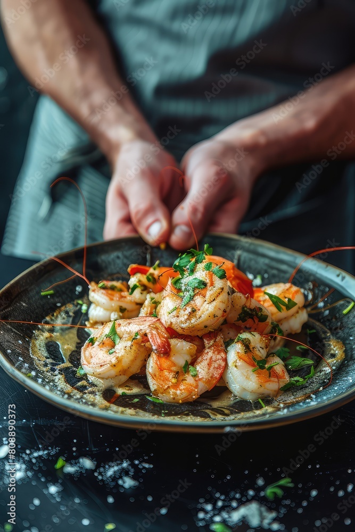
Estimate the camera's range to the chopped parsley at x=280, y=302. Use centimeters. 57 cm
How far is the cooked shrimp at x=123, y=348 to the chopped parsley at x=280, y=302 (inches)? 5 in
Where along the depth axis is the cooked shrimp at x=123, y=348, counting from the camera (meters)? 0.53 m
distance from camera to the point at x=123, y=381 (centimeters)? 53 cm
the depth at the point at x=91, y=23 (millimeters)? 777 mm
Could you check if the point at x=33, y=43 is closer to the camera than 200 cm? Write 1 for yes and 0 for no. 1
